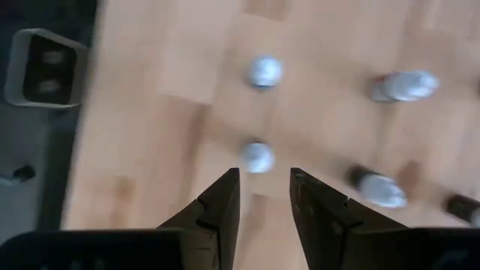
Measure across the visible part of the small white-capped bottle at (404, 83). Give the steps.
Real span ≈ 1.6 cm
Edge pixels: (404, 72), (405, 100)
Span in the image = √((405 - 404)² + (100 - 72)²) = 28 px
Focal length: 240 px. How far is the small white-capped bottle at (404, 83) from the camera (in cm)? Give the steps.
Distance from the camera = focal length × real span / span in the image = 240 × 1.6 / 28 = 13.7 cm
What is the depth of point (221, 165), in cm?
18.3
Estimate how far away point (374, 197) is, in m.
0.144
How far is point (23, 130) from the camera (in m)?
0.180
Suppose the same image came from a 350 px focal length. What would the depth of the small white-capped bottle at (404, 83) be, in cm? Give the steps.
Distance from the camera = focal length × real span / span in the image = 350 × 1.6 / 28 = 20.0 cm
